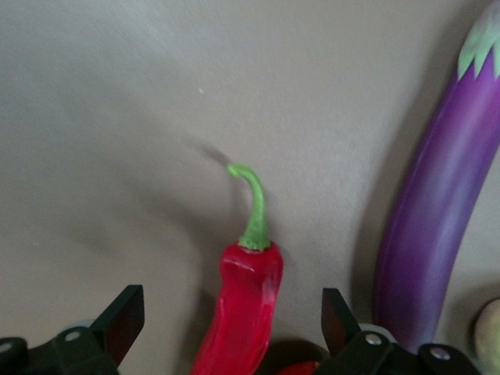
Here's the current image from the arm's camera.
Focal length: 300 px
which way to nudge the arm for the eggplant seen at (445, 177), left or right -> right
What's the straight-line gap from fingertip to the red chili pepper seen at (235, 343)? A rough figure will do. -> ~2 cm
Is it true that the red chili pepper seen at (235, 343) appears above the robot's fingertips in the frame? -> no
